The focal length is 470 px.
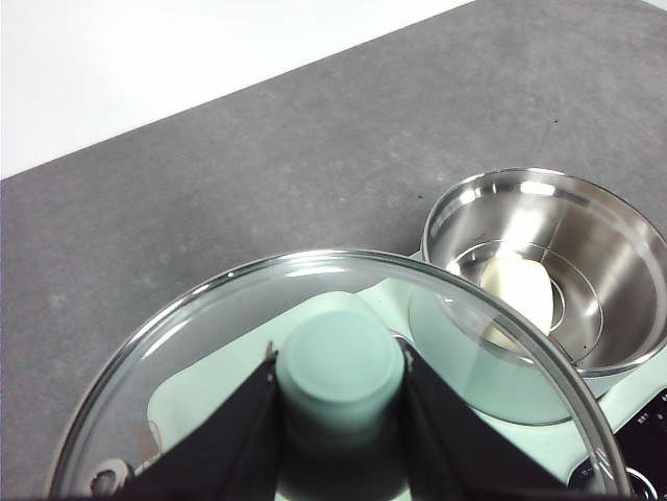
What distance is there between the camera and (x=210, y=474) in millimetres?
71

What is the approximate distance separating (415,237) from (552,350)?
0.328m

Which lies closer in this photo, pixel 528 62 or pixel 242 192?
pixel 242 192

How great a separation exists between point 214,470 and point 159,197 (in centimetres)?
49.2

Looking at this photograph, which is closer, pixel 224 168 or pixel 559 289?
pixel 559 289

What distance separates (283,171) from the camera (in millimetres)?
545

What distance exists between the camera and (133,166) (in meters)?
0.552

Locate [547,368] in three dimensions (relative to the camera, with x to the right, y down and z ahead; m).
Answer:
(0.071, 0.040, 0.163)

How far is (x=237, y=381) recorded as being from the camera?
0.569 ft

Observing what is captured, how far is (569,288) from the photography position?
14.04 inches

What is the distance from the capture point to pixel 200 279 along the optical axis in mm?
455

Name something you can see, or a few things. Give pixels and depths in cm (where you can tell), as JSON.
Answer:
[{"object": "small steamer", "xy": [625, 344]}, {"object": "smooth cream bun", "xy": [517, 290], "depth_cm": 30.8}, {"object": "glass lid", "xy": [197, 365]}]

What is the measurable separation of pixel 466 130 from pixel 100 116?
1.438ft

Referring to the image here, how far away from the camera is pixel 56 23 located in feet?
1.538

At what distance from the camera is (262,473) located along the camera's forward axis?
0.089 meters

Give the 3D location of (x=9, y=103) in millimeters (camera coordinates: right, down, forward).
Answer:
(-344, -153, 493)

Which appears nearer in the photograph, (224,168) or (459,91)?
(224,168)

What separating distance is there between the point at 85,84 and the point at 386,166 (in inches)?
13.60
